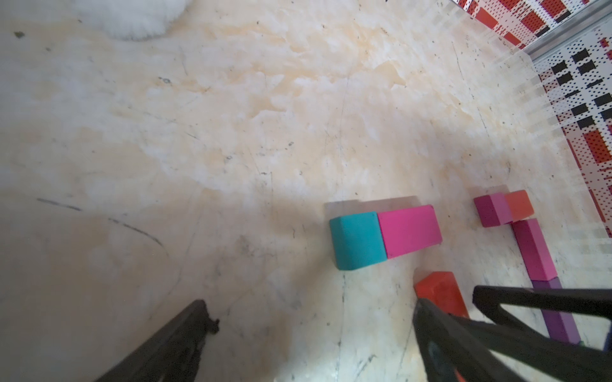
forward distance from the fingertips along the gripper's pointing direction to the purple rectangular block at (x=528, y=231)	0.13 meters.
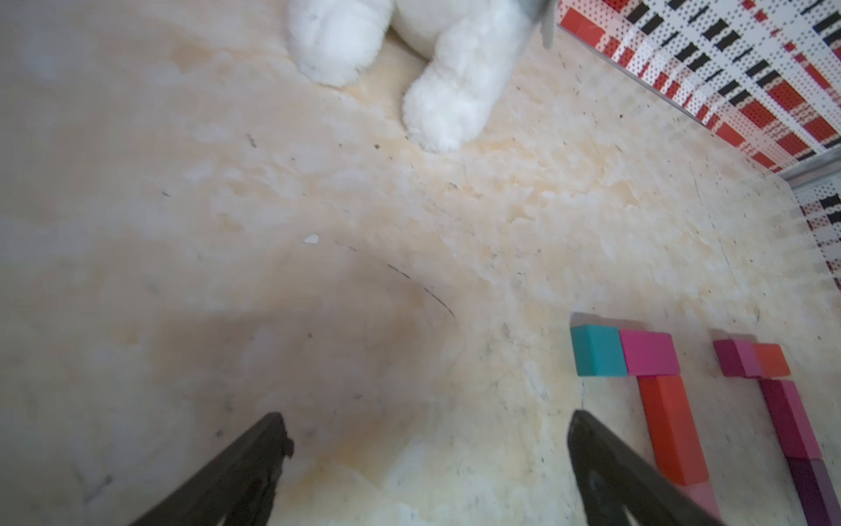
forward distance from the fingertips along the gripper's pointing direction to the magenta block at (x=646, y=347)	0.10 meters.
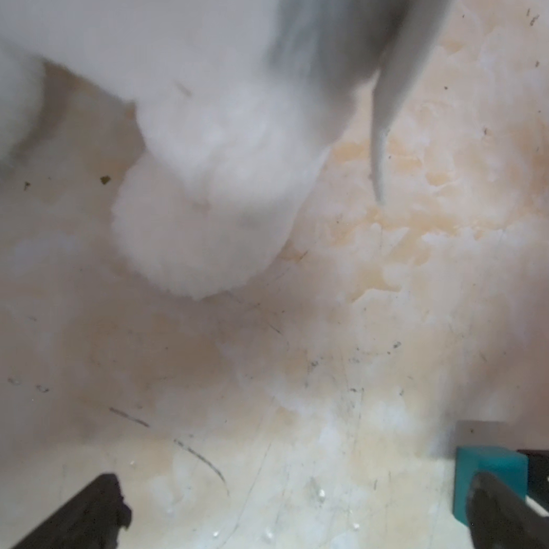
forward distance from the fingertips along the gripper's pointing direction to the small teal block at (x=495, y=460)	0.05 meters.
